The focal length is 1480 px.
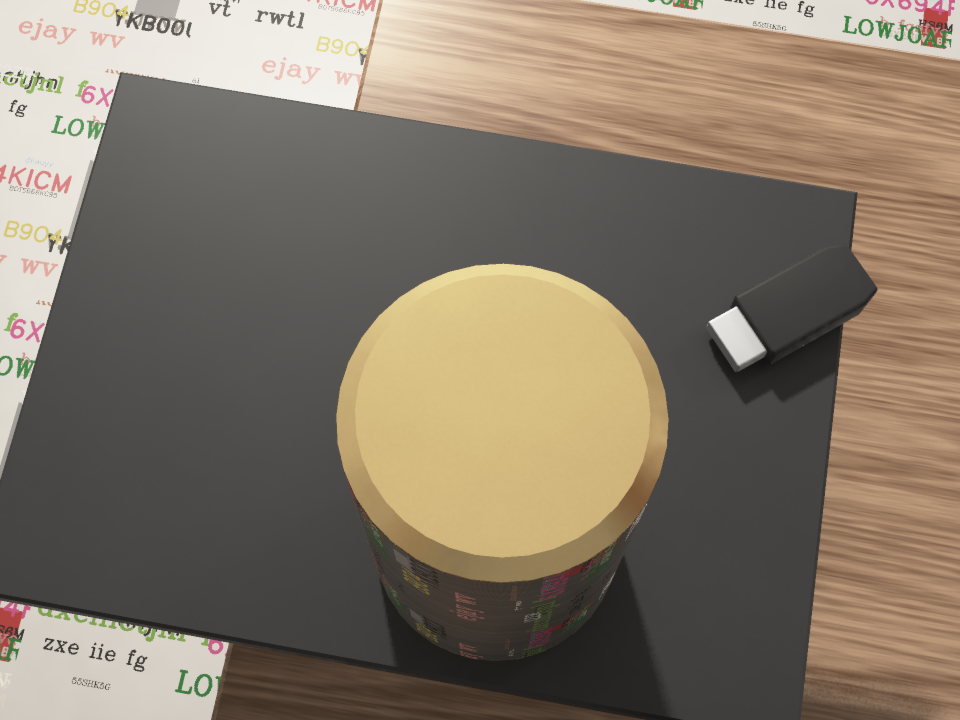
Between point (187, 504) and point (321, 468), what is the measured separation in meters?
0.038

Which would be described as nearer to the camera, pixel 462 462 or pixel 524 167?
pixel 462 462

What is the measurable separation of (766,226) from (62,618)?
921 millimetres

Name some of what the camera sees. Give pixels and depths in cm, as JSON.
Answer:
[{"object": "plug", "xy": [793, 307], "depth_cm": 41.8}]

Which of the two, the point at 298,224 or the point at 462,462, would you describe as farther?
the point at 298,224

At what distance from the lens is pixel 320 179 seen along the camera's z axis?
44.2cm

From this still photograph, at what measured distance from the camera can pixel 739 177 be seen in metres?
0.442

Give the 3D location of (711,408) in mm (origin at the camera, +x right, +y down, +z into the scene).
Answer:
(65, 14, 419)

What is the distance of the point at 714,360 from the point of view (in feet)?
1.389

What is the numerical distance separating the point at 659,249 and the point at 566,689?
0.427 ft

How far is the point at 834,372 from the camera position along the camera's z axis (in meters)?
0.422

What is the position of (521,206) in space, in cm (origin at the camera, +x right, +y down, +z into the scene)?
(1.2, -4.5, 43.9)

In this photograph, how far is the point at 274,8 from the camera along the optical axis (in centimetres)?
140.0

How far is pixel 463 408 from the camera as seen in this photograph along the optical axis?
291mm

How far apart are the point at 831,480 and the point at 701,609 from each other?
0.540 feet

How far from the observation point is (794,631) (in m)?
0.398

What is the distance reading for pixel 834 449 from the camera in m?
0.551

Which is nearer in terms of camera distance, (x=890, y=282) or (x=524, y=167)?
(x=524, y=167)
